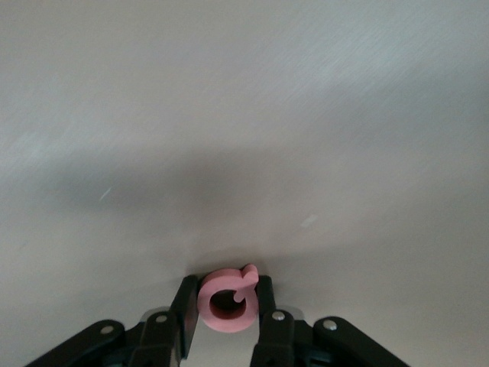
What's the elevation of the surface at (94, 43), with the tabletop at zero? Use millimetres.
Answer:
0mm.
